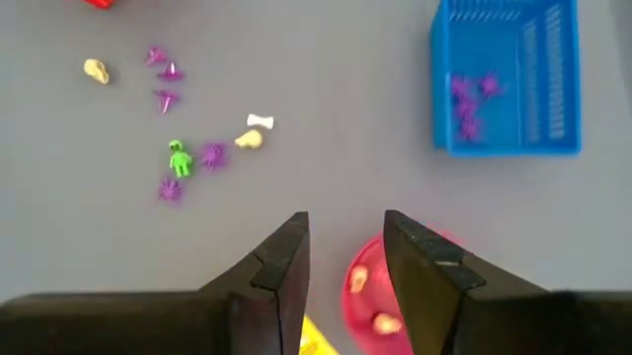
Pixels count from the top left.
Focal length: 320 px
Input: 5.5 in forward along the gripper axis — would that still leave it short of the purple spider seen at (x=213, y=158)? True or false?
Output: true
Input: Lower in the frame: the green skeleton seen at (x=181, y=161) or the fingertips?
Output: the fingertips
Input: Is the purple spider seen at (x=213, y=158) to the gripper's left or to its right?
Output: left
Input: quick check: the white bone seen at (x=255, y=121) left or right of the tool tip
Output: left
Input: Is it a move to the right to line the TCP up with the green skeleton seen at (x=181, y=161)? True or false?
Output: false
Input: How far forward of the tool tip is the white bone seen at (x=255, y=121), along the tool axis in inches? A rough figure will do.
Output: 8 in
